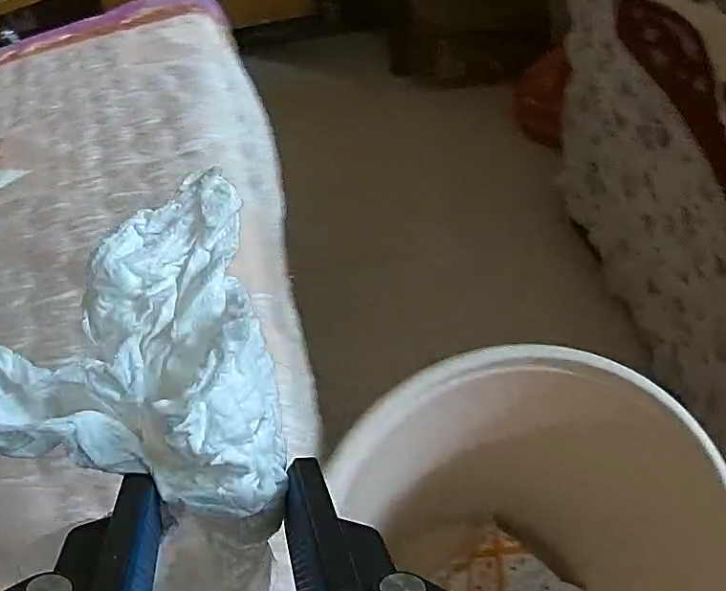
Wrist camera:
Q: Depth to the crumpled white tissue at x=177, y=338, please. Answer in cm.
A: 10.9 cm from the camera.
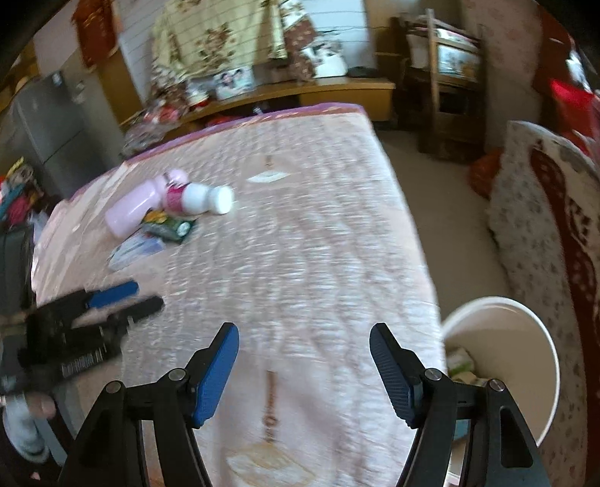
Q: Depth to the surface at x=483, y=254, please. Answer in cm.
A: 69.9 cm from the camera.
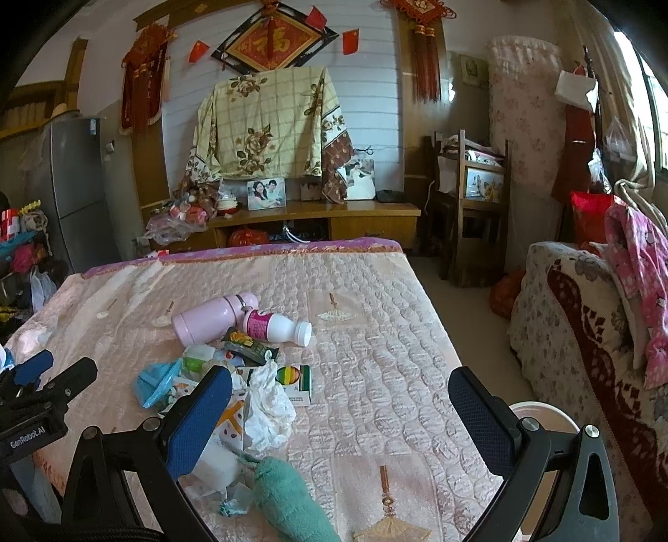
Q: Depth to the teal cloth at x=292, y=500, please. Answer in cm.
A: 16.5 cm from the camera.
